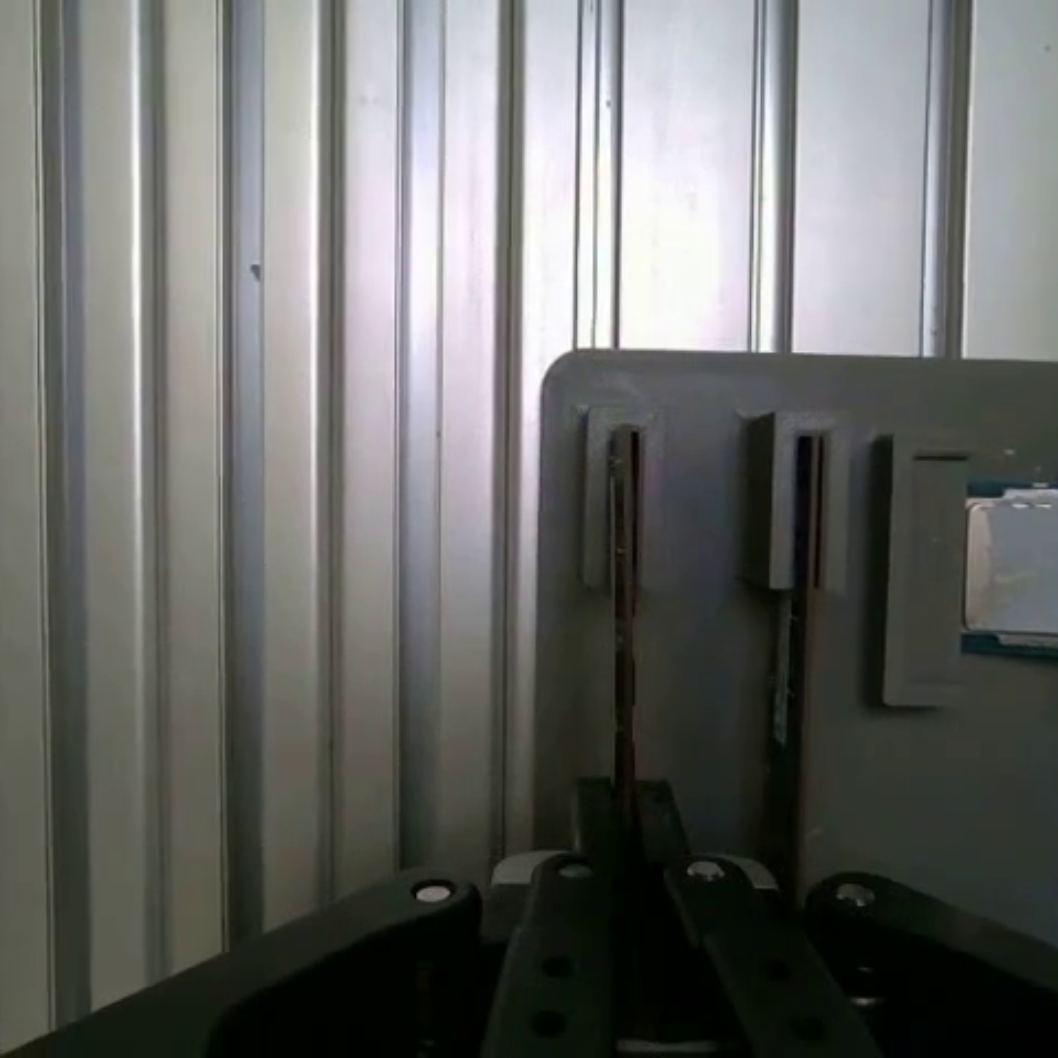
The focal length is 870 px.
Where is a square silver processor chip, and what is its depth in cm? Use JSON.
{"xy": [1050, 545], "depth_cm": 18.2}
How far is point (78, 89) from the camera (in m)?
0.191
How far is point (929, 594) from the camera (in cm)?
18.3
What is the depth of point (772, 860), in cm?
18.7
